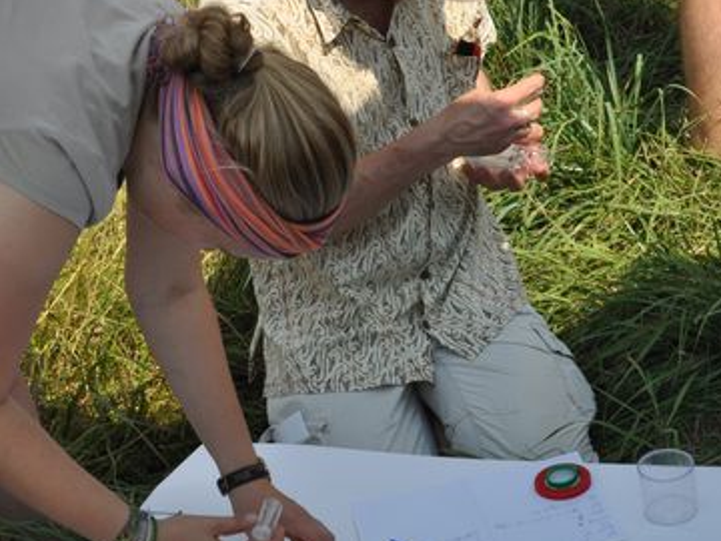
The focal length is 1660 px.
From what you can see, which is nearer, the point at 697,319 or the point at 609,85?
the point at 697,319

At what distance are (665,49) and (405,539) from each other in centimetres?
215

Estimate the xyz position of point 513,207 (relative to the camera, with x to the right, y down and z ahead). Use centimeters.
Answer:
(35, -14, 377)

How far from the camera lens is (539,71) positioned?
4.04 metres

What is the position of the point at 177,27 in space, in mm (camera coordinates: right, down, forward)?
(-219, -292, 1983)

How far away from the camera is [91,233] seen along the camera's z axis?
3669 millimetres

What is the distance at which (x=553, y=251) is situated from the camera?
3.63 m

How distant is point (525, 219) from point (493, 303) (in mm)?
596

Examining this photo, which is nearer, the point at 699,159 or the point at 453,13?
the point at 453,13

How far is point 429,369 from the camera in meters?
3.10

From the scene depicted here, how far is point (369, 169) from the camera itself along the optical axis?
2878 mm

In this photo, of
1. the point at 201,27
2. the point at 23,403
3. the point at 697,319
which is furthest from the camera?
the point at 697,319

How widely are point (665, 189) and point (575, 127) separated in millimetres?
289

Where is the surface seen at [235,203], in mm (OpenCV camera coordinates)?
(-148, -80, 1966)

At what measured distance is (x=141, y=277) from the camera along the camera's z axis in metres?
2.41

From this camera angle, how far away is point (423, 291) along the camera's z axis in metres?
3.13

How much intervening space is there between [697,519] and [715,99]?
1.62 metres

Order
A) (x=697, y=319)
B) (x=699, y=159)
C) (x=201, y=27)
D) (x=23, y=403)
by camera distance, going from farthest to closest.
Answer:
(x=699, y=159)
(x=697, y=319)
(x=23, y=403)
(x=201, y=27)

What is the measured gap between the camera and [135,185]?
6.92 feet

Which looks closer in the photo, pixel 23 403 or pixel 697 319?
pixel 23 403

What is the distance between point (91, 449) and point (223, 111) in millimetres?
1454

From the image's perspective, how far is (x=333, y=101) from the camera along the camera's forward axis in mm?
1998

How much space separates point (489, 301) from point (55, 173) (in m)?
1.40
